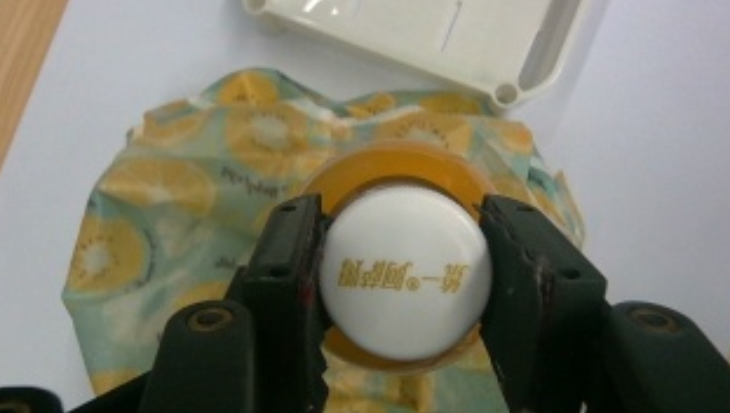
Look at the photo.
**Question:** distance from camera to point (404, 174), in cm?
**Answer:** Approximately 12.0 cm.

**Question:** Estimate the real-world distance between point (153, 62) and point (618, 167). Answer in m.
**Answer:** ~0.320 m

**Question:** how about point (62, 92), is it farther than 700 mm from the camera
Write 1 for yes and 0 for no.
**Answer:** 0

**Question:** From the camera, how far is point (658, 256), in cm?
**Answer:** I'd say 31.7 cm.

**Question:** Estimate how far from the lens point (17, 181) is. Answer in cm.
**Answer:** It's 36.2 cm away.

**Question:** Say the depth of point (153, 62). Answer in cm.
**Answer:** Point (153, 62) sits about 35.9 cm away.

